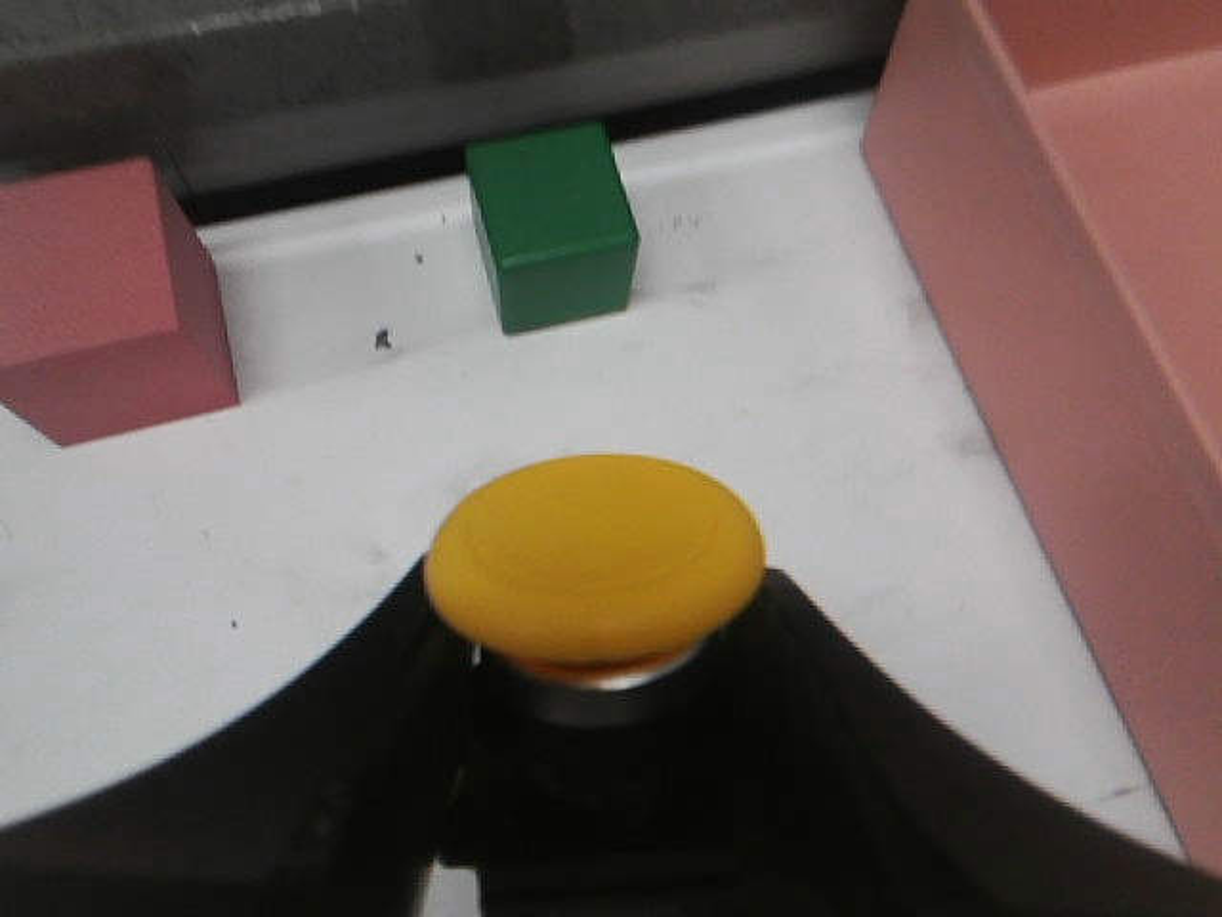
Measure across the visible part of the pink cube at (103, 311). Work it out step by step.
Real span ≈ 8.3 cm
Endpoints: (78, 171), (125, 431)
Span in pixels = √((125 − 78)² + (431 − 171)²) = 264 px
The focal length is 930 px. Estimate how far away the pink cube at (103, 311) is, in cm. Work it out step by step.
Depth = focal length × real span ÷ span in pixels = 930 × 8.3 ÷ 264 = 29.2 cm
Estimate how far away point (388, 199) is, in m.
0.36
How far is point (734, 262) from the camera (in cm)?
35.8
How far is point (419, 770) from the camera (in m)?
0.09
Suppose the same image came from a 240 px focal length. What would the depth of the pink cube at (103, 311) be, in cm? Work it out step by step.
Depth = focal length × real span ÷ span in pixels = 240 × 8.3 ÷ 264 = 7.5 cm
